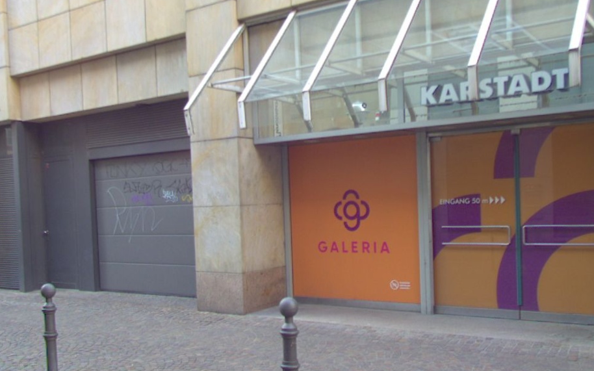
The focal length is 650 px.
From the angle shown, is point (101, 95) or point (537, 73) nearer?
point (537, 73)

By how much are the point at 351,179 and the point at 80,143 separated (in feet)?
17.3

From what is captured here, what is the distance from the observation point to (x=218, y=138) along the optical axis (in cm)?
880

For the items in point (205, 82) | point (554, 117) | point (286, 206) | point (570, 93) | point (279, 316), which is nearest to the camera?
point (570, 93)

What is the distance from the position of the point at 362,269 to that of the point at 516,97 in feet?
9.88

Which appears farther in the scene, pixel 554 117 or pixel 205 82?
pixel 205 82

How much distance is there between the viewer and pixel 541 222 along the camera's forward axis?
24.9 ft

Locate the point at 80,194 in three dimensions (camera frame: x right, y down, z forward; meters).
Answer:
(-3.89, 0.16, 11.47)

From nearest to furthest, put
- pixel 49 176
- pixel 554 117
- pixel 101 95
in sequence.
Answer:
pixel 554 117
pixel 101 95
pixel 49 176

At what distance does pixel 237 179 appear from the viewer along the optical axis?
865cm

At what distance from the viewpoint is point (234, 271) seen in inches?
341

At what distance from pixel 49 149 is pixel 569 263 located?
908 cm

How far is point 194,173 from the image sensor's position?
33.3 ft

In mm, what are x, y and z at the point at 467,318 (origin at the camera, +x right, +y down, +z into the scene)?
(2070, 1576, 7942)

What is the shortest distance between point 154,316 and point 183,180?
7.39 ft

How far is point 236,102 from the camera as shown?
8.66 meters

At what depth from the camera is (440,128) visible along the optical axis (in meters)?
8.17

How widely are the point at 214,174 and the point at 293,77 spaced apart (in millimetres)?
1740

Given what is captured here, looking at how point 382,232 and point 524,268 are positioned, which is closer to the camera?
point 524,268

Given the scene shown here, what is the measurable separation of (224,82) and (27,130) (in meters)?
5.70

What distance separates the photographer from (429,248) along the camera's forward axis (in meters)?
8.25

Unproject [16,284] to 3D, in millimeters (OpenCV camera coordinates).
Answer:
(-5344, 1838, 12019)

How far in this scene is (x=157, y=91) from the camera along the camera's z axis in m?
9.82
